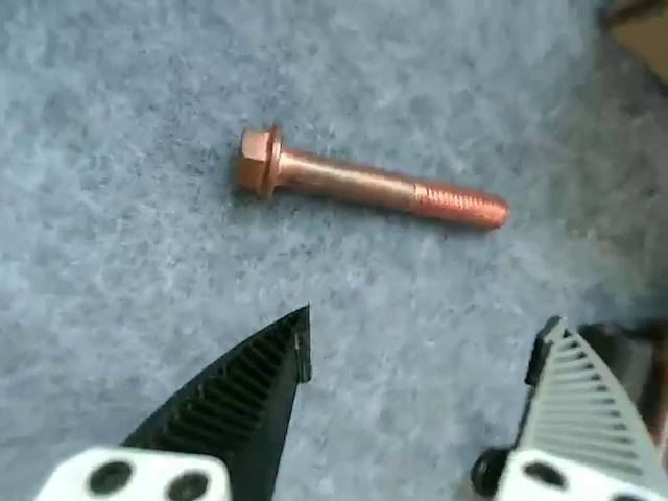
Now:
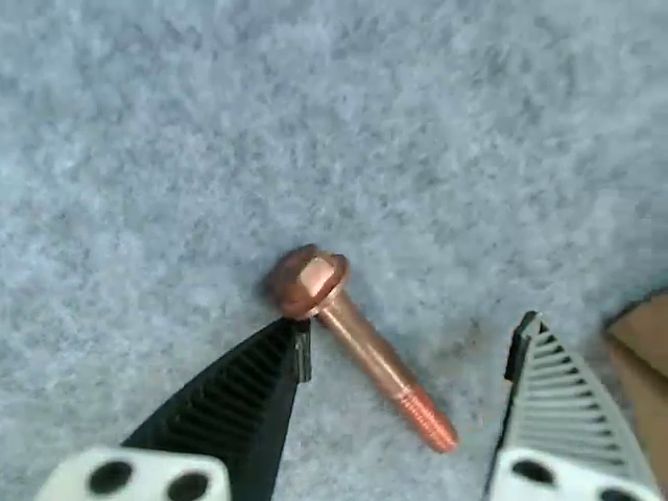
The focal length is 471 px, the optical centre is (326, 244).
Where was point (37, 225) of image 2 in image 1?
[34, 123]
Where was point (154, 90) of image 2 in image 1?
out of view
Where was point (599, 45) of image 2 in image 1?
out of view
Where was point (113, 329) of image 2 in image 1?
[138, 205]
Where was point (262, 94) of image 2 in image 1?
out of view
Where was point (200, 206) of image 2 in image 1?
[168, 46]
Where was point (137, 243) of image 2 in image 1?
[127, 107]
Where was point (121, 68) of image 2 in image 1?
out of view
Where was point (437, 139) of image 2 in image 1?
out of view
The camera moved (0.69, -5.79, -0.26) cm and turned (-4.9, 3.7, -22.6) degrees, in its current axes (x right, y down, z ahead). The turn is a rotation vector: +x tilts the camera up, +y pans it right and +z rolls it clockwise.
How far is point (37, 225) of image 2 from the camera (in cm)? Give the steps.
In image 1: (34, 123)
Lens distortion: small
Without the rotation = (34, 123) rotated by (4.9, -3.7, 22.6) degrees = (63, -45)
Disparity in y = -45 − 225 = -270 px
Pixels from centre = -45 − 244 = -289 px
Depth = (focal length × move down − pixels from centre × move ahead) ÷ disparity = (471 × (-5.79) − (-289) × (-0.26)) ÷ (-270) = (-2727.09 − 75.14) ÷ (-270) = -2802.23 ÷ (-270) = 10.4 cm
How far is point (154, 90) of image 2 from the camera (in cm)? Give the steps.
In image 1: out of view, so can't triangulate
Estimated depth ≈ 9.6 cm
